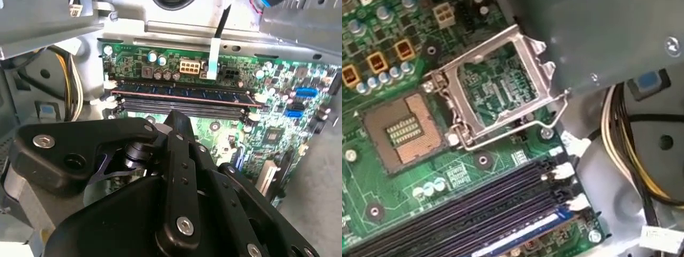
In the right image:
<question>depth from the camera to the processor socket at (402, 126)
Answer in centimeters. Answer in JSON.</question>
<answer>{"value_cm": 22.7}</answer>
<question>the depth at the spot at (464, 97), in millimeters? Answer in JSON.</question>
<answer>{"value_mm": 226}</answer>
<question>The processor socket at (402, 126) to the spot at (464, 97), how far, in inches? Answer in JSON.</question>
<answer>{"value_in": 1.6}</answer>
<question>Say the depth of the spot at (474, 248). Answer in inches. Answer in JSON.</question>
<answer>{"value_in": 8.4}</answer>
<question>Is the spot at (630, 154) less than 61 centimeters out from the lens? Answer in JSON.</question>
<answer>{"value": true}</answer>
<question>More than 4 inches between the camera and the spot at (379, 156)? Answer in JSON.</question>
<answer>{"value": true}</answer>
